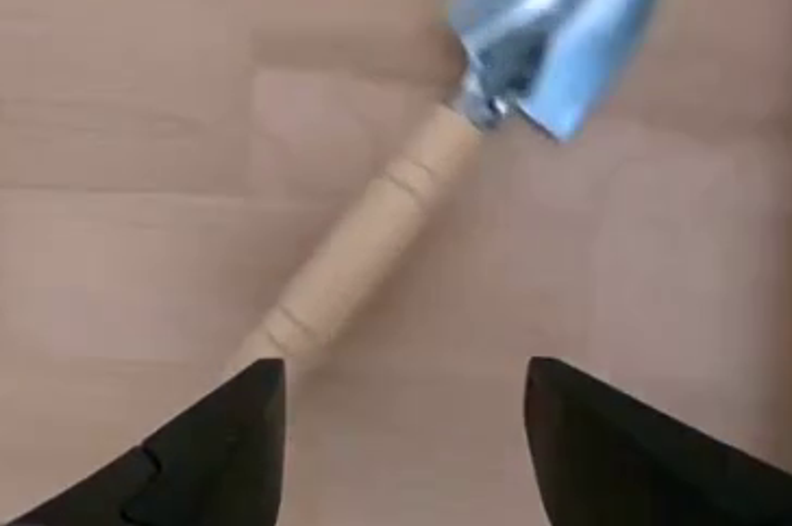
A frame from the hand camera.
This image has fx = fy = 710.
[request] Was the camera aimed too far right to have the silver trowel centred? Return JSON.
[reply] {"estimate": "no"}
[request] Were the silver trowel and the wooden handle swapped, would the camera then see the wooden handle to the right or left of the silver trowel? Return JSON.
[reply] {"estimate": "right"}
